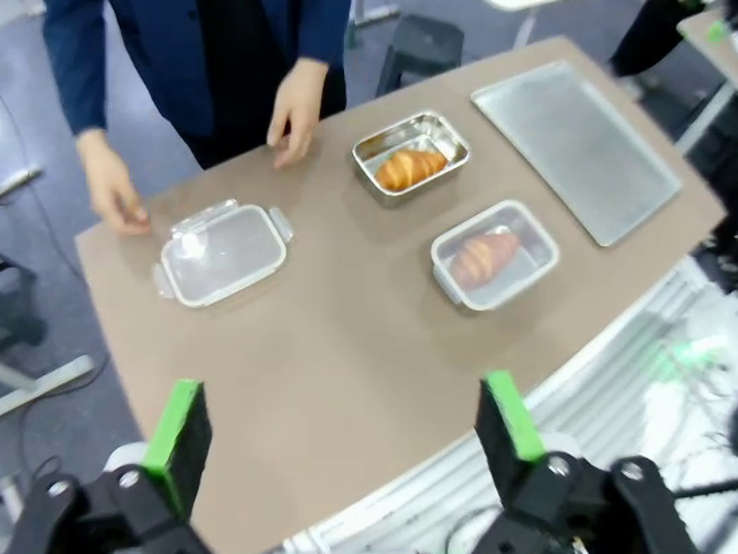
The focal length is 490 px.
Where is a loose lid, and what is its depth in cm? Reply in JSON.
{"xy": [221, 253], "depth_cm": 76.0}
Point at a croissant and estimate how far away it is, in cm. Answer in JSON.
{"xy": [409, 167], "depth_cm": 79.9}
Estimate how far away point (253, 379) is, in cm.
67.9
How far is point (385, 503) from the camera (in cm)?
72.1
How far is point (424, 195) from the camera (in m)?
0.832
